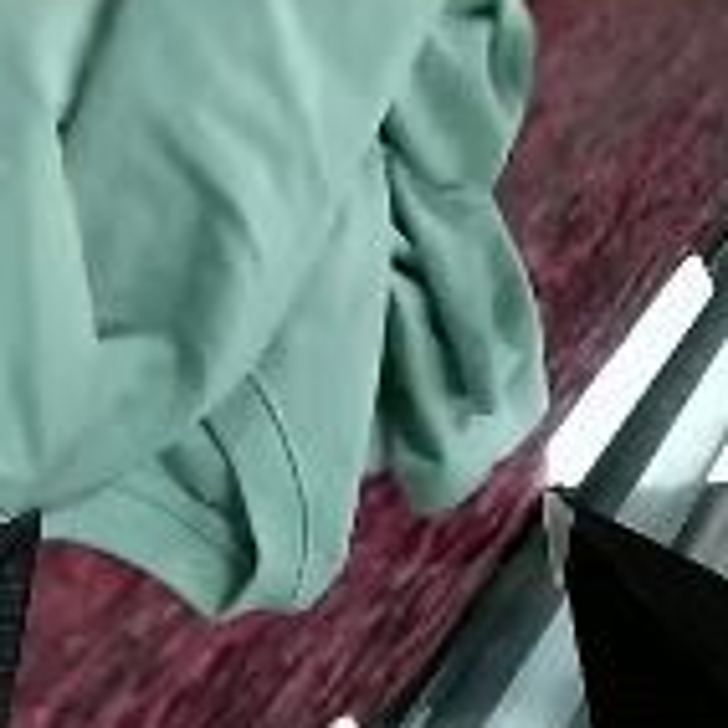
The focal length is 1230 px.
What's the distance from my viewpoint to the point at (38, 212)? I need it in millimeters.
The point at (38, 212) sits about 397 millimeters away.
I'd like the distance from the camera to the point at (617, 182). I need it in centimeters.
65.3 centimeters, roughly.
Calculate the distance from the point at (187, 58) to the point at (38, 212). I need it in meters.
About 0.077 meters, straight-line.
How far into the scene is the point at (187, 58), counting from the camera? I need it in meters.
The depth is 0.424 meters.
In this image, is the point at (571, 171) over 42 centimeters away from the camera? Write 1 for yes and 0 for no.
1
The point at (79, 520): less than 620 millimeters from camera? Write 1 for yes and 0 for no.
1
